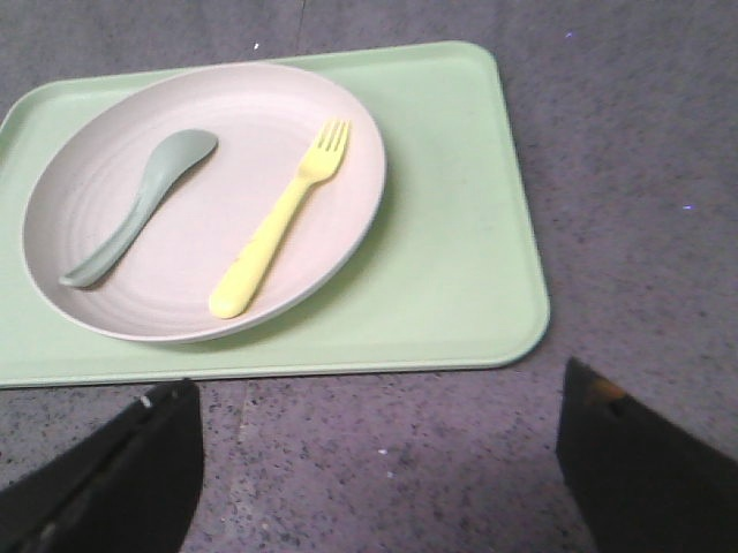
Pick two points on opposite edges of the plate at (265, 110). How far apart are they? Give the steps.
Physical span ≈ 21.8 cm
Edge pixels: (28, 273), (380, 136)
Apparent span = √((380 − 28)² + (273 − 136)²) = 378 px
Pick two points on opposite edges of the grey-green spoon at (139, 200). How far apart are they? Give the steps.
Physical span ≈ 13.9 cm
Edge pixels: (67, 285), (199, 130)
Apparent span = √((199 − 67)² + (285 − 130)²) = 204 px
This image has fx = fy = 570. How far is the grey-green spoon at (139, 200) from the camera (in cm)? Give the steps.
Depth = focal length × physical span / apparent span = 570 × 13.9 / 204 = 38.8 cm
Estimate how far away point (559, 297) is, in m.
0.306
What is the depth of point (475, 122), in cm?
38.9
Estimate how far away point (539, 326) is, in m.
0.284
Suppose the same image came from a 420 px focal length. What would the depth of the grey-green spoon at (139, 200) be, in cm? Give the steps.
Depth = focal length × physical span / apparent span = 420 × 13.9 / 204 = 28.6 cm
